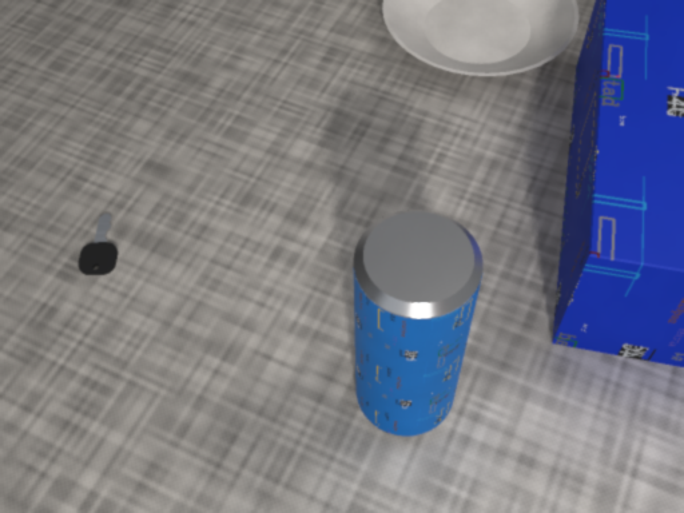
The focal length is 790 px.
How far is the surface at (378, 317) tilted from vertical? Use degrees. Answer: around 0 degrees
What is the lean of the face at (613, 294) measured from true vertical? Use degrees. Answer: around 0 degrees
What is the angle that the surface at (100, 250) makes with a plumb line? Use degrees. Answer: around 90 degrees
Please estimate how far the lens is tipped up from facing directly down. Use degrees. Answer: around 34 degrees
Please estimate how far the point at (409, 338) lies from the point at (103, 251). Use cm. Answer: around 24cm
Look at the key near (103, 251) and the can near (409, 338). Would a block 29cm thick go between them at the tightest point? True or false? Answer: false
